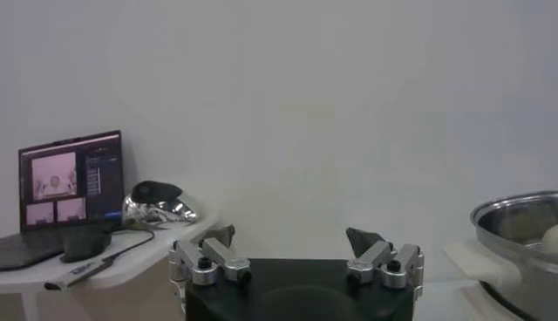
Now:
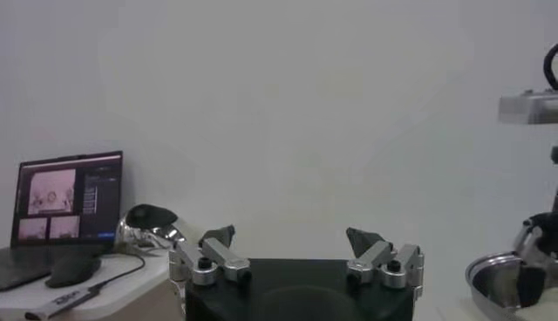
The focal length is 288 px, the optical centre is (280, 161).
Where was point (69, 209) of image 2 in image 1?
[73, 192]
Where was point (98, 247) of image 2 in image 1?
[106, 225]
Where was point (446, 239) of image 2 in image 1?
[449, 193]
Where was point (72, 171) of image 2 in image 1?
[72, 154]
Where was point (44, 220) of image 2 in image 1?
[50, 204]
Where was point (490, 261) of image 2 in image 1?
[495, 205]
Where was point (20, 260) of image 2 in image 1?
[32, 242]
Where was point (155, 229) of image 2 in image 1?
[161, 204]
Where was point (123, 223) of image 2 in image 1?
[128, 201]
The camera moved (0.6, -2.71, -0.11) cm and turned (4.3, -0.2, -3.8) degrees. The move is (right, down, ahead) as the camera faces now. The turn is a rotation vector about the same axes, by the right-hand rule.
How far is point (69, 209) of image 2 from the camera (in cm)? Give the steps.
In image 1: (73, 192)
Lens distortion: small
Corrected for the turn = (73, 192) rotated by (-4.3, 0.2, 3.8) degrees = (70, 200)
Disparity in y = 200 - 209 = -9 px, too small to triangulate
Estimated depth ≈ 78.1 cm
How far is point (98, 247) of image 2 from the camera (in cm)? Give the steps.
In image 1: (106, 225)
Lens distortion: small
Corrected for the turn = (106, 225) rotated by (-4.3, 0.2, 3.8) degrees = (100, 236)
Disparity in y = 236 - 247 = -11 px
Pixels from centre = 236 - 161 = 75 px
Depth = (focal length · move down - pixels from centre · move ahead) / disparity = (288 · (-2.71) - 75 · (-0.11)) / (-11) = (-780.48 - (-8.25)) / (-11) = -772.23 / (-11) = 70.2 cm
